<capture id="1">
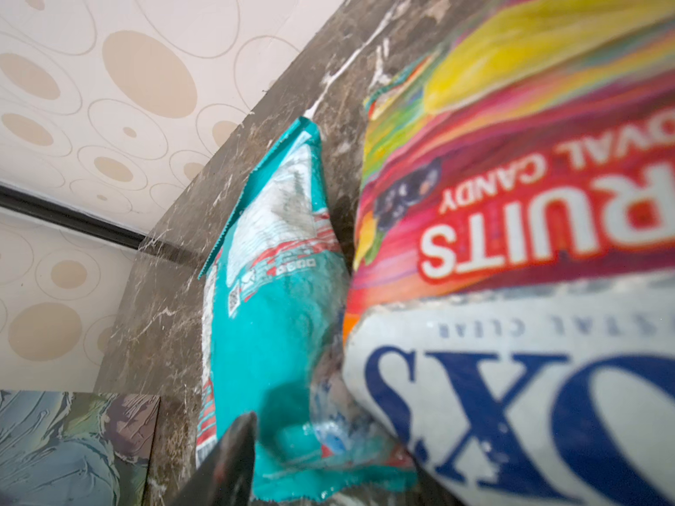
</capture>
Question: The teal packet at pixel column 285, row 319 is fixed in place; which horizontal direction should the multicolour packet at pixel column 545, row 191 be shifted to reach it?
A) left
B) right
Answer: A)

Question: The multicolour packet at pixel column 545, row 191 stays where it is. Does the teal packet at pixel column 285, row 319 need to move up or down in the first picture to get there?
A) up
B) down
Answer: A)

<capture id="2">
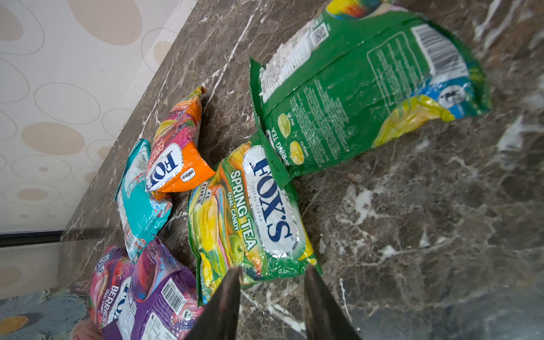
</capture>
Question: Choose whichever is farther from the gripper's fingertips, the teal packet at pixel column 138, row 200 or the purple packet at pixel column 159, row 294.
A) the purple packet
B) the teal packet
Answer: B)

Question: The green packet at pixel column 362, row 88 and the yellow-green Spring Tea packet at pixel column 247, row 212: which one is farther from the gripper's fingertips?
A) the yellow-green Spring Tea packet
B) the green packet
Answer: B)

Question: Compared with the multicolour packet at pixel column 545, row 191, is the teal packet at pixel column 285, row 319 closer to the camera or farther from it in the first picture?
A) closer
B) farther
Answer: B)

